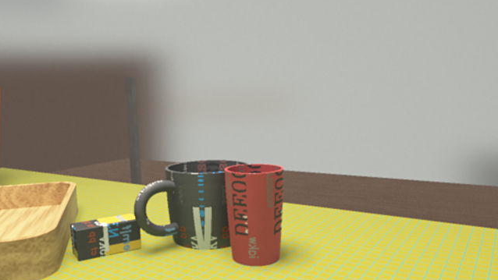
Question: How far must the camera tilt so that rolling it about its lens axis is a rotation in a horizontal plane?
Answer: 84°.

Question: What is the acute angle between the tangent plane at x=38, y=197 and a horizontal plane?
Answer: 90°.

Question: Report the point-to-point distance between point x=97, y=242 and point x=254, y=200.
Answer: 13.6 centimetres.

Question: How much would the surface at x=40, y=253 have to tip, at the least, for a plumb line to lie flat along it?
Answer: 0°.

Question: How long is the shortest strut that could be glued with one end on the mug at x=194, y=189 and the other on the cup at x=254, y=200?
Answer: 0.6 centimetres.

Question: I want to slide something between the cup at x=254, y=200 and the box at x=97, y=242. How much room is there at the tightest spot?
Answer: 8.0 centimetres.

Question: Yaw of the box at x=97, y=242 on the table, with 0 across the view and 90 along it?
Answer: 34°.

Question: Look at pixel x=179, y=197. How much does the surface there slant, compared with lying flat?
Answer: 88°.

